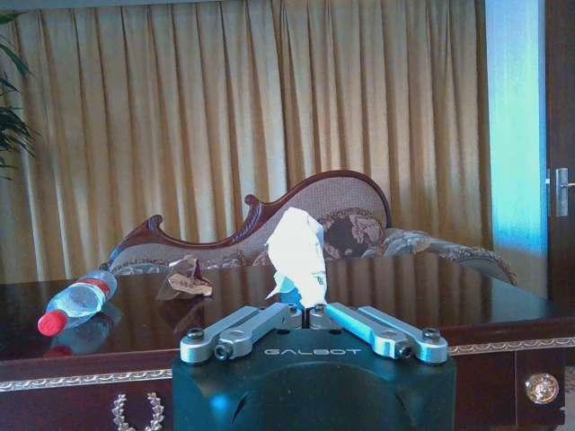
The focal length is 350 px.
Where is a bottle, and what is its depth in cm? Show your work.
Pixel: (75, 304)
Opposite edges: (66, 288), (87, 319)
Apparent size = √((87 - 66)² + (319 - 288)²) = 37 px
Actual size ≈ 5.9 cm
Distance = focal length · actual size / apparent size = 350 · 5.9 / 37 = 55.8 cm
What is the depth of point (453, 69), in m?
2.63
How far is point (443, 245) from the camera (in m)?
1.37
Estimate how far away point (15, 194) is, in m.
2.52
